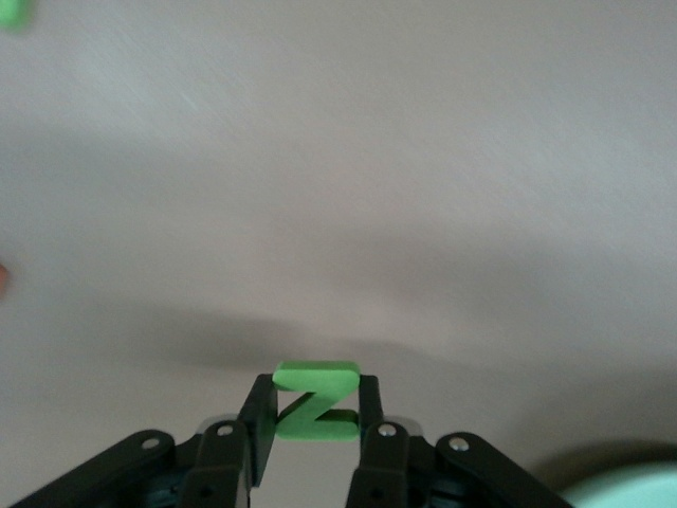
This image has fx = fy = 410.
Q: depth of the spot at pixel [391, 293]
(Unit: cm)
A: about 20.7 cm
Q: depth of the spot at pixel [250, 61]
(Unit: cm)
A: about 18.3 cm
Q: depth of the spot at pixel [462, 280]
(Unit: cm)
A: about 20.7 cm
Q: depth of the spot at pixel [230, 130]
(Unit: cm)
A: about 18.9 cm
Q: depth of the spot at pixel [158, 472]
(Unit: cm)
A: about 10.4 cm
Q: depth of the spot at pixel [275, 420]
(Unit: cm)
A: about 15.6 cm
